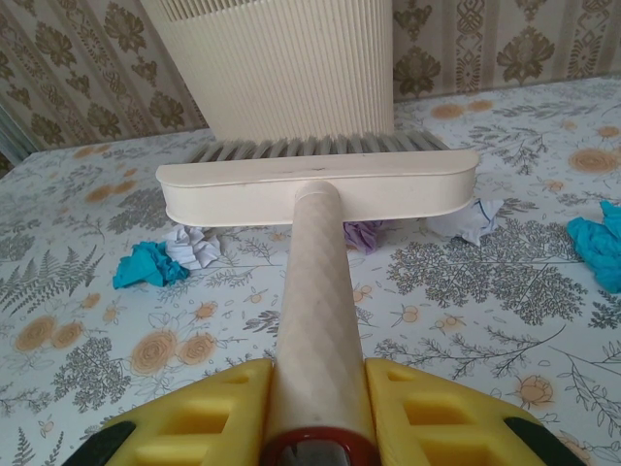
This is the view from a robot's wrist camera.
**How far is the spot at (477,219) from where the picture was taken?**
approx. 305 millimeters

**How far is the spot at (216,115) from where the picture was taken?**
approx. 380 millimeters

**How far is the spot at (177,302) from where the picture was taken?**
approx. 360 millimeters

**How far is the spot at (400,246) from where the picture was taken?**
approx. 345 millimeters

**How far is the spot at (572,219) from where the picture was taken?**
approx. 294 millimeters

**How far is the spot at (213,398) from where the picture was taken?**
approx. 74 millimeters

